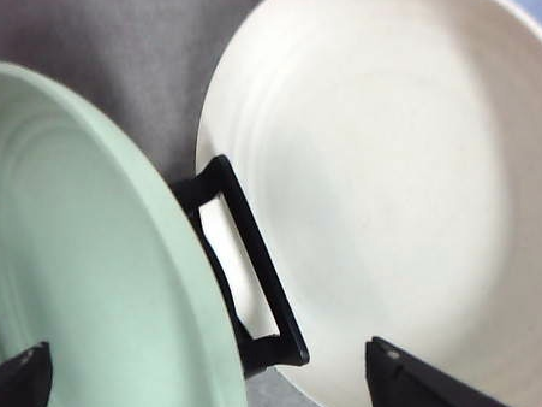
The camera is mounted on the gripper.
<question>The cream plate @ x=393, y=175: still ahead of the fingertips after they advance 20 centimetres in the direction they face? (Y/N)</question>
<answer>N.</answer>
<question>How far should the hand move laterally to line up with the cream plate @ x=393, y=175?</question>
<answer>Right by 3.3 inches.</answer>
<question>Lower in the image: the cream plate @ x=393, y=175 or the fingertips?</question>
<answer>The fingertips.</answer>
